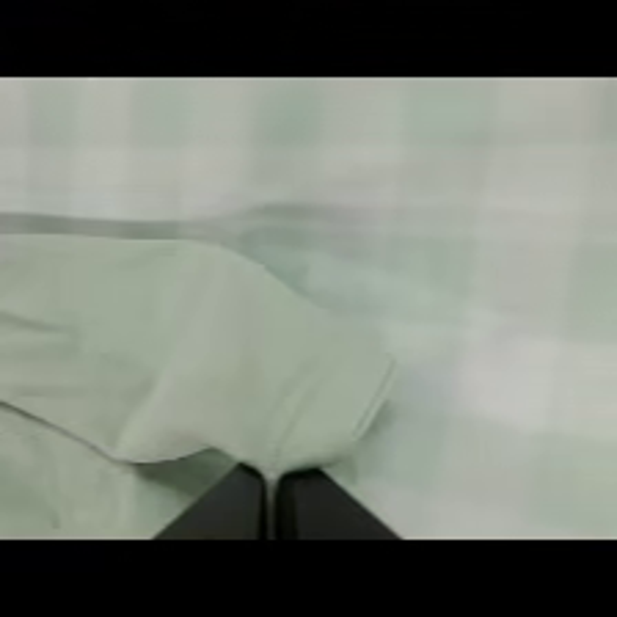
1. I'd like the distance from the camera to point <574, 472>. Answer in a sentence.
Looking through the camera, point <574, 472> is about 26.9 cm away.
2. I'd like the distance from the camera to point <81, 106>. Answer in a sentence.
Looking through the camera, point <81, 106> is about 36.6 cm away.
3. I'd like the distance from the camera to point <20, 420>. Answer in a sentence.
Looking through the camera, point <20, 420> is about 34.9 cm away.
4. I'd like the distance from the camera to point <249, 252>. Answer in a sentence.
Looking through the camera, point <249, 252> is about 32.6 cm away.
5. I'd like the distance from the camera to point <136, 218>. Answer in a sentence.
Looking through the camera, point <136, 218> is about 35.7 cm away.
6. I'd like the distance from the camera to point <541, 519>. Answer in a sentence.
Looking through the camera, point <541, 519> is about 27.9 cm away.
